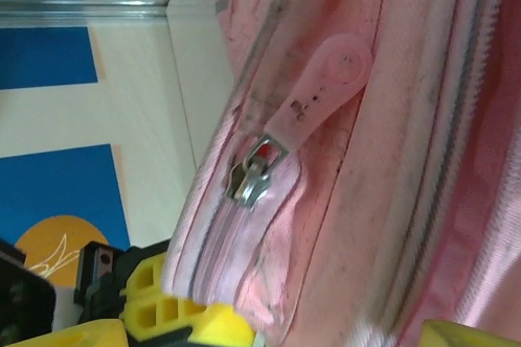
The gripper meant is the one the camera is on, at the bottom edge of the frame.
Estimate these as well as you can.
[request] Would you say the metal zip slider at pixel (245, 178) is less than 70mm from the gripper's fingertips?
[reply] yes
